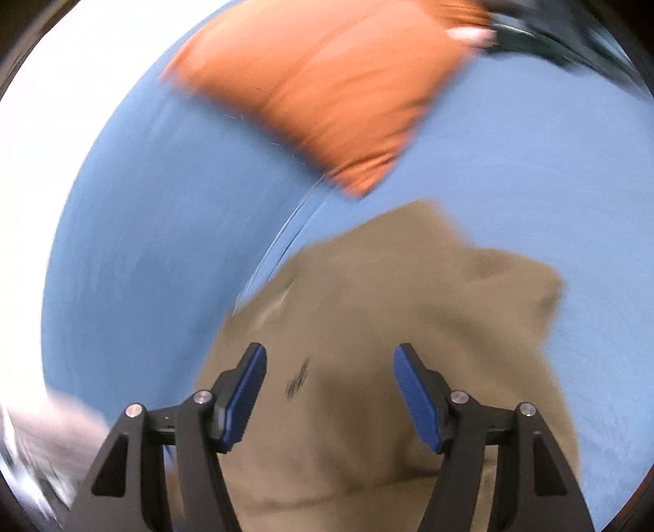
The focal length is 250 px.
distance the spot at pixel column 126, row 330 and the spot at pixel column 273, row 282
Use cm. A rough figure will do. Roughly 27 cm in a straight line.
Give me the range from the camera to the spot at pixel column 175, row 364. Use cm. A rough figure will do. I'd say 37 cm.
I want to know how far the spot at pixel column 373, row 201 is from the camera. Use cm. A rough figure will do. Its depth is about 29 cm.
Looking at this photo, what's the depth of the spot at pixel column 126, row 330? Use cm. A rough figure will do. Approximately 31 cm.
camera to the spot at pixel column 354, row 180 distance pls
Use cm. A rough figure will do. Somewhere near 32 cm.
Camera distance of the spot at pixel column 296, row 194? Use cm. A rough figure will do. About 40 cm from the camera.
